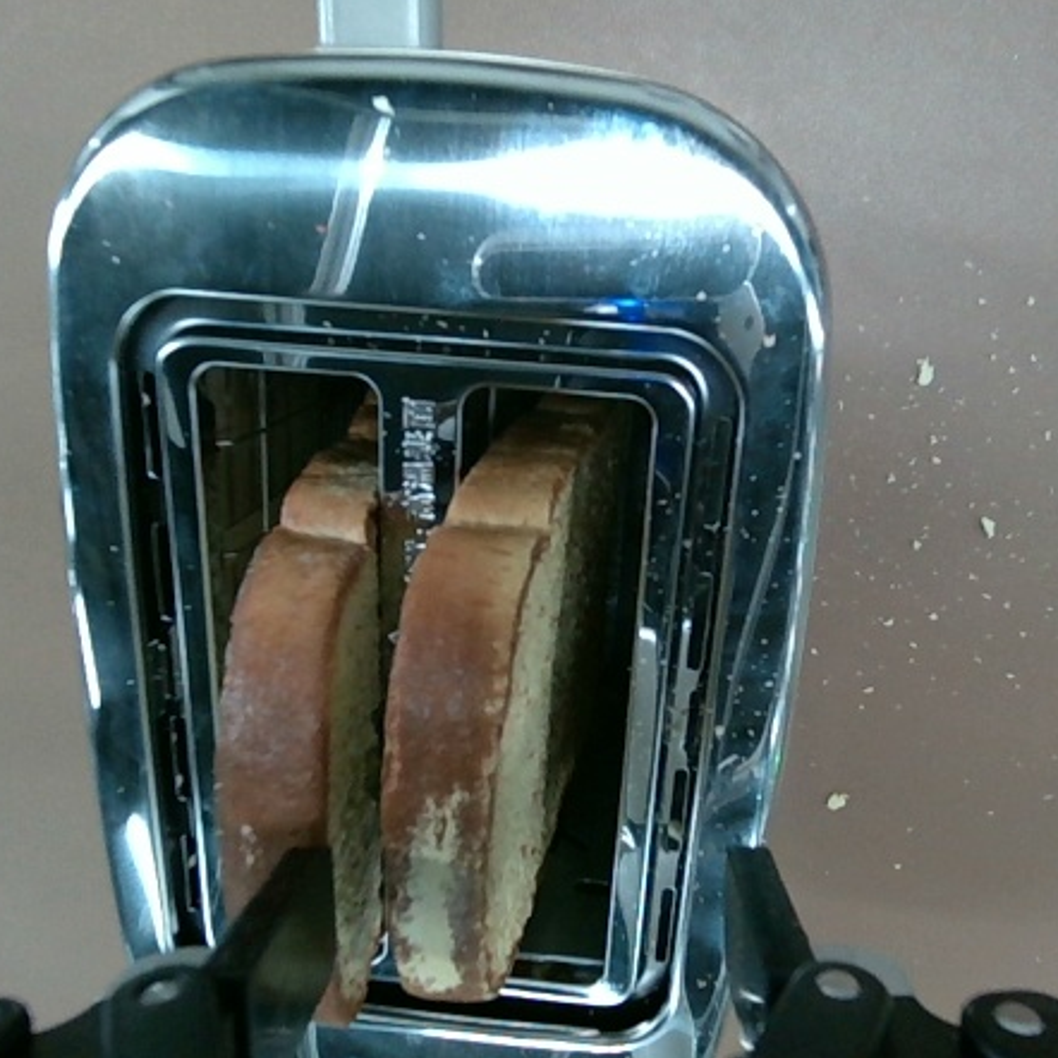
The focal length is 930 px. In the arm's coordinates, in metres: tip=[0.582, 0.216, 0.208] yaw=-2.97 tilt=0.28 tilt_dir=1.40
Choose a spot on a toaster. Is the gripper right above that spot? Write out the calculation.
Toaster: pixel (432, 238)
Where the gripper would land: (536, 852)
Offset right in the picture ≈ -0.019 m
Offset up in the picture ≈ 0.108 m
Picture right, in the arm's axes = (cos(yaw), sin(yaw)) = (cos(-2.97), sin(-2.97)) = (-0.985, -0.171)
Picture up, in the arm's axes = (-sin(yaw), cos(yaw)) = (0.171, -0.985)
Move = offset right × picture right + offset up × picture up = -0.019 × (-0.985, -0.171) + 0.108 × (0.171, -0.985) = (0.037, -0.103) m
Target = tip + move = (0.582, 0.216) + (0.037, -0.103) = (0.619, 0.113) m
Distance to move = √(0.037² + (-0.103)²) = 0.109 m
Lined up (within 0.02 m)? 0.109 ≥ 0.02, so no
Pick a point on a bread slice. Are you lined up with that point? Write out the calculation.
Bread slice: pixel (508, 585)
Where the gripper would land: (536, 852)
Offset right in the picture ≈ -0.002 m
Offset up in the picture ≈ 0.056 m
Picture right, in the arm's axes = (cos(yaw), sin(yaw)) = (cos(-2.97), sin(-2.97)) = (-0.985, -0.171)
Picture up, in the arm's axes = (-sin(yaw), cos(yaw)) = (0.171, -0.985)
Move = offset right × picture right + offset up × picture up = -0.002 × (-0.985, -0.171) + 0.056 × (0.171, -0.985) = (0.012, -0.055) m
Target = tip + move = (0.582, 0.216) + (0.012, -0.055) = (0.594, 0.161) m
Distance to move = √(0.012² + (-0.055)²) = 0.056 m
Lined up (within 0.02 m)? 0.056 ≥ 0.02, so no
